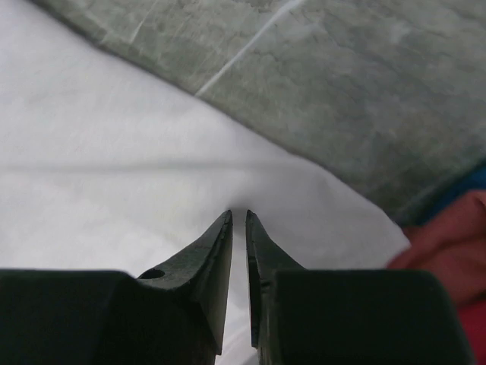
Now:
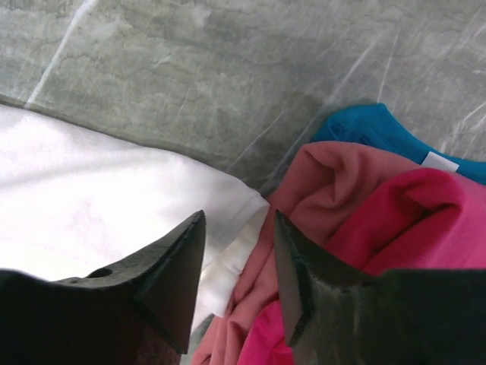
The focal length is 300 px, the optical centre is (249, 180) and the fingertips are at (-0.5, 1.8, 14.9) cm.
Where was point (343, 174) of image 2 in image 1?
out of view
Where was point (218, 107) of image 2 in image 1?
[377, 130]
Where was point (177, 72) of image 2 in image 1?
[352, 87]
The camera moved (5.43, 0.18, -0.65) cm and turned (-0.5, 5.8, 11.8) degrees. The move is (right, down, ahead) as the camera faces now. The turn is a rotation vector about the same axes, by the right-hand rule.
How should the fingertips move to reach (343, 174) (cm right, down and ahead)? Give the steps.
Same point in image 1: out of view, so can't triangulate
Depth by eye ≈ 13.3 cm
Right of the camera = (x - centre x) × depth / focal length = (343 - 249) × 13.3 / 300 = 4.2 cm
Down from the camera = (y - centre y) × depth / focal length = (174 - 180) × 13.3 / 300 = -0.3 cm
Offset = (right, down, depth) - fingertips = (4.2, -0.3, 13.3) - (-0.5, 1.8, 14.9) = (4.7, -2.1, -1.6) cm
Would closing now pinch that exact spot? no
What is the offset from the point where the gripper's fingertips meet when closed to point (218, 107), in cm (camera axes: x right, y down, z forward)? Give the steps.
Same point in image 1: (377, 130)
Lens distortion: small
Corrected for the turn = (377, 130) rotated by (0.5, -5.8, -11.8) degrees = (330, 108)
Disparity in x = 330 - 218 = 112 px
Pixels from centre = 330 - 249 = 81 px
Depth = (focal length × move right - pixels from centre × move ahead) / disparity = (300 × 5.43 - 81 × (-0.65)) / 112 = (1629 - (-52.65)) / 112 = 1681.65 / 112 = 15.0 cm
Right of the camera = (x - centre x) × depth / focal length = (218 - 249) × 15.0 / 300 = -1.6 cm
Down from the camera = (y - centre y) × depth / focal length = (107 - 180) × 15.0 / 300 = -3.6 cm
Offset = (right, down, depth) - fingertips = (-1.6, -3.6, 15.0) - (-0.5, 1.8, 14.9) = (-1.1, -5.4, 0.1) cm
Would closing now pinch that exact spot? no
